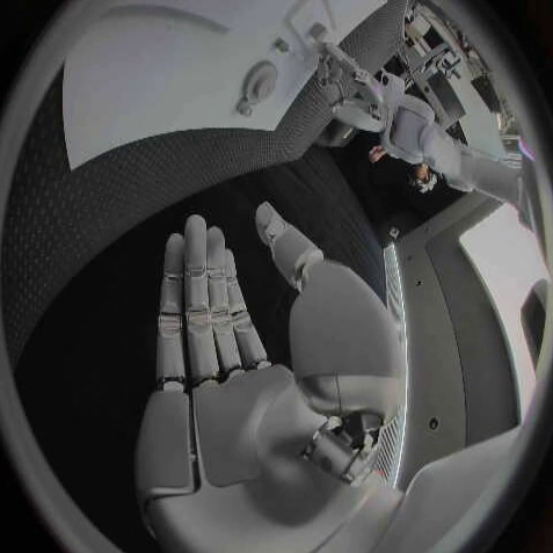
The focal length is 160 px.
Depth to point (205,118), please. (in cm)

15.8

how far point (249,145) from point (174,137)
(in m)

0.207

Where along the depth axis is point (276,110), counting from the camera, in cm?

26.2

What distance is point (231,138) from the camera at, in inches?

9.7

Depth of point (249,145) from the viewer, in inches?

12.3

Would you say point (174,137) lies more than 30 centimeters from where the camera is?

No.

